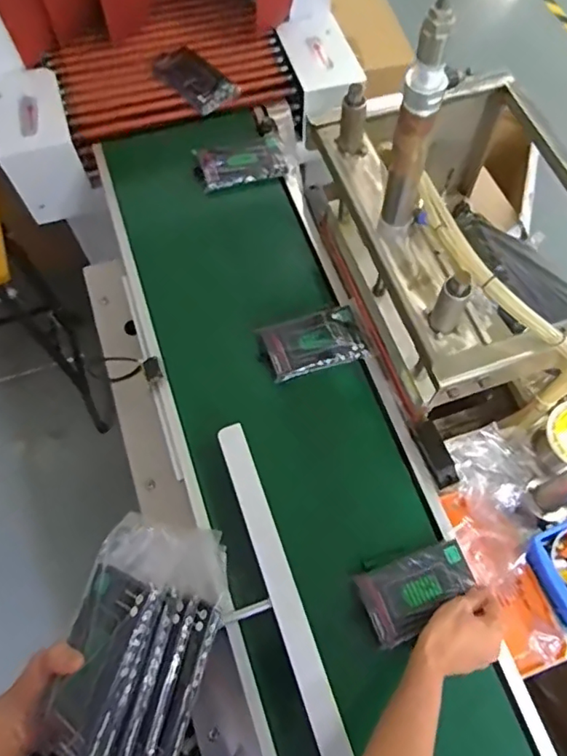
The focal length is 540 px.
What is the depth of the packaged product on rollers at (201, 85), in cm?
98.5
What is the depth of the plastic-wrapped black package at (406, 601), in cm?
62.4
